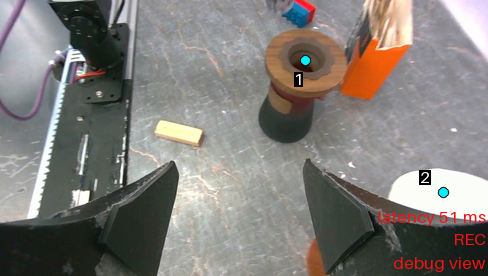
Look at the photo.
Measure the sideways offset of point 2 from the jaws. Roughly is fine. Seen from the wrist camera, point 2 is offset from the fingertips by 12 centimetres right.
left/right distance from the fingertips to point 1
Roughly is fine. Laterally, point 1 lies away from the gripper tips by 8 centimetres right.
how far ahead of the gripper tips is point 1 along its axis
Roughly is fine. In the gripper's forward direction, the gap from the tips to point 1 measures 20 centimetres.
